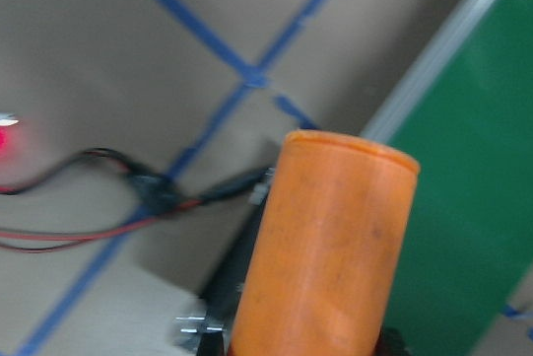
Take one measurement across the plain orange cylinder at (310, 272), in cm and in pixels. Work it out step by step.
True size ≈ 4.5 cm
Edge pixels: (252, 258), (390, 292)
Size in the image = √((390 − 252)² + (292 − 258)²) = 142 px
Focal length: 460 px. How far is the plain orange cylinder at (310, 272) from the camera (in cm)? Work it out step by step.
Depth = focal length × true size ÷ size in the image = 460 × 4.5 ÷ 142 = 14.6 cm
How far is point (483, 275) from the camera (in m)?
0.30
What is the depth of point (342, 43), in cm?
32.7
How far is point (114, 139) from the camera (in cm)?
29.1
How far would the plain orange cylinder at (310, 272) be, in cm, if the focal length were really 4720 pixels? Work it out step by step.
Depth = focal length × true size ÷ size in the image = 4720 × 4.5 ÷ 142 = 149.6 cm
